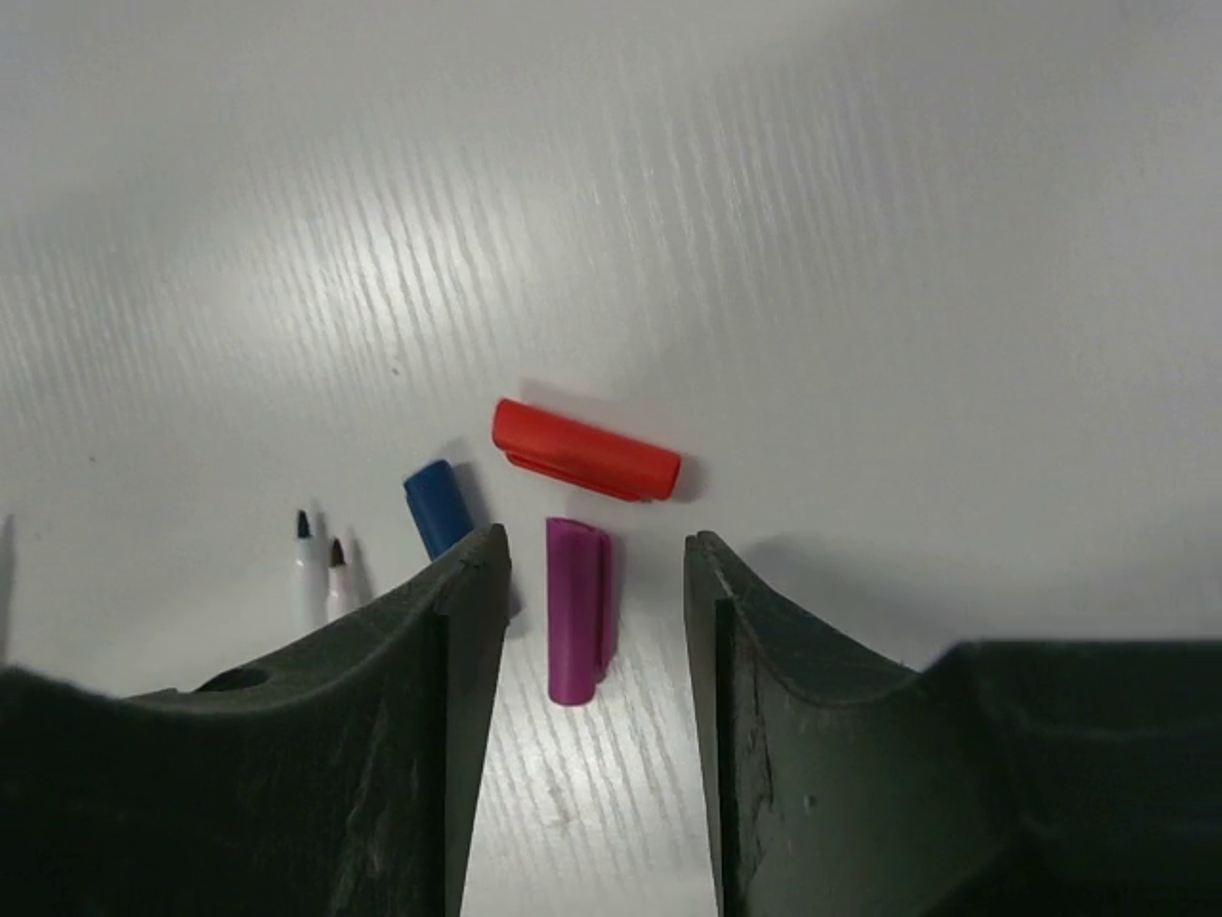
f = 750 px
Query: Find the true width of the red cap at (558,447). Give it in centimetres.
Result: 1.3 cm
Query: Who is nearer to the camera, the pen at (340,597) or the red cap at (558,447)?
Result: The red cap
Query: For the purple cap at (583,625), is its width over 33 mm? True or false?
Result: False
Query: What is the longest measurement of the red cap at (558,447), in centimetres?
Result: 4.1 cm
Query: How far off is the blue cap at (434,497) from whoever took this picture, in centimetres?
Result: 17.2 cm
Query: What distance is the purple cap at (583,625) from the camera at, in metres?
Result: 0.167 m
